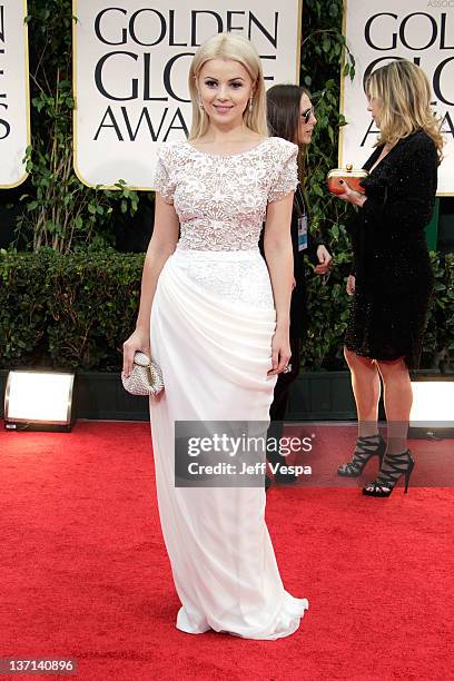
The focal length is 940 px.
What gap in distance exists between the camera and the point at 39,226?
5.70m

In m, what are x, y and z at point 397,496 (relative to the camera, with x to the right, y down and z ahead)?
(0.75, 0.68, 4.12)

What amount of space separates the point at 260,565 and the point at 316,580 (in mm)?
542

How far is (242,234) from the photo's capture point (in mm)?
2652

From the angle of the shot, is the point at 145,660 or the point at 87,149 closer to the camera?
the point at 145,660

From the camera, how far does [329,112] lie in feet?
17.8

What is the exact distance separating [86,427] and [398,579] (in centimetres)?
247

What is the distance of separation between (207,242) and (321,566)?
131 cm

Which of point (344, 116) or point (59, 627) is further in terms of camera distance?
point (344, 116)

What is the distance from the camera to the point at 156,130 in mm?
5340

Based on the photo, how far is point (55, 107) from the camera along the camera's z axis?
18.1ft

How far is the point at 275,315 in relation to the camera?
2682 mm

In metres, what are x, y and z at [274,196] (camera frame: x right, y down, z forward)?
(0.13, -0.40, 2.63)

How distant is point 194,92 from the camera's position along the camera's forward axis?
2.64 meters

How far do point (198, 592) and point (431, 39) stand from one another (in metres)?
3.68

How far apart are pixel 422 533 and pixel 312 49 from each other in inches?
119

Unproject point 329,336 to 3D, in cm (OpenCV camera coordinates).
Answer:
(58, -2, 533)

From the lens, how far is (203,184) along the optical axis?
8.44 ft

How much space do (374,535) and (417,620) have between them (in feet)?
2.45

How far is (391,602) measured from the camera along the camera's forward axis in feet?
9.89

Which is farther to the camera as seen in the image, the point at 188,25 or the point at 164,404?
the point at 188,25
